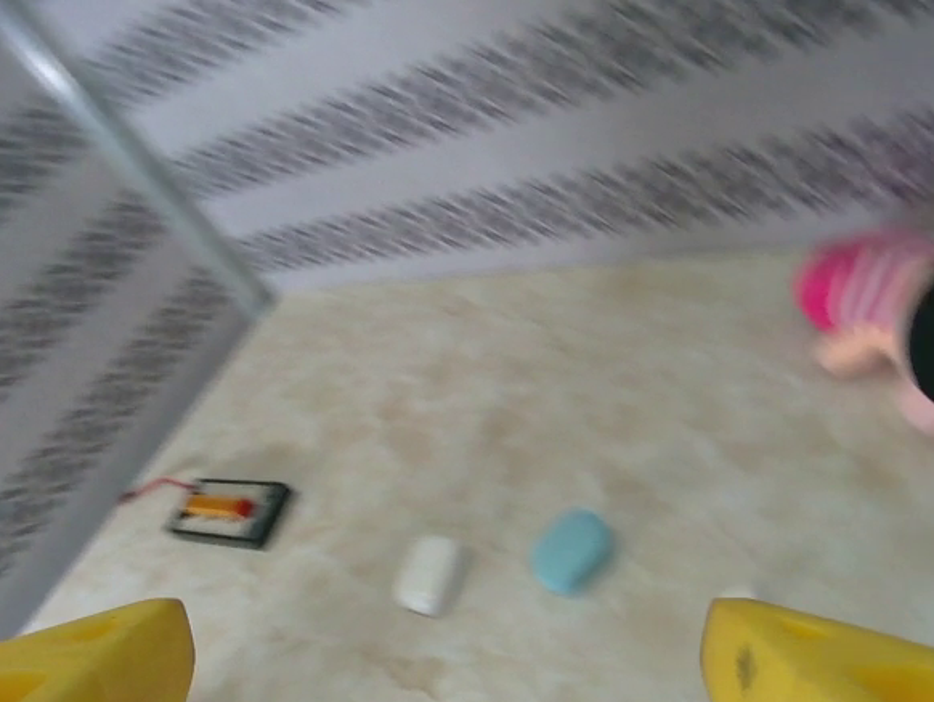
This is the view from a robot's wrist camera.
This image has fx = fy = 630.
Should you shift left or right to be lined up with the light blue case located at (573, 550)?
Answer:
right
From the fingertips, how far forward (along the gripper axis) is the light blue case located at (573, 550) (inches)?
Answer:
10.4
